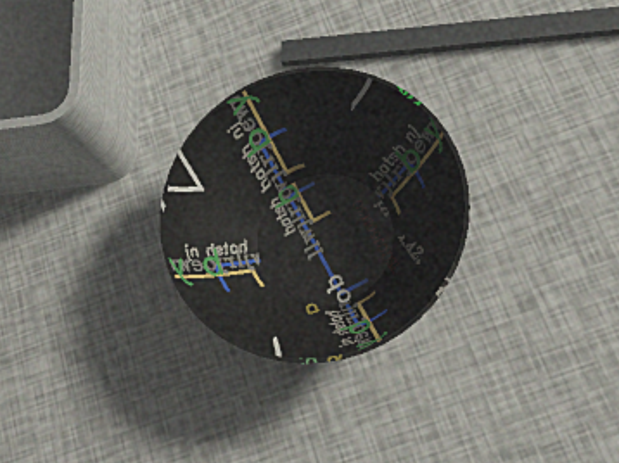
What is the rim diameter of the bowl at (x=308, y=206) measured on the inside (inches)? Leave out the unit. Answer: 4
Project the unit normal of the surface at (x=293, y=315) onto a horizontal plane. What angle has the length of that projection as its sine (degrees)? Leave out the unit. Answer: 51
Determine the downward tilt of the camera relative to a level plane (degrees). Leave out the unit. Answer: 71
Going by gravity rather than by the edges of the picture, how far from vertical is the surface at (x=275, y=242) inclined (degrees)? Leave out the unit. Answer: 90
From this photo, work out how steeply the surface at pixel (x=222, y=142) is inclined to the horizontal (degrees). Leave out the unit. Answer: 58
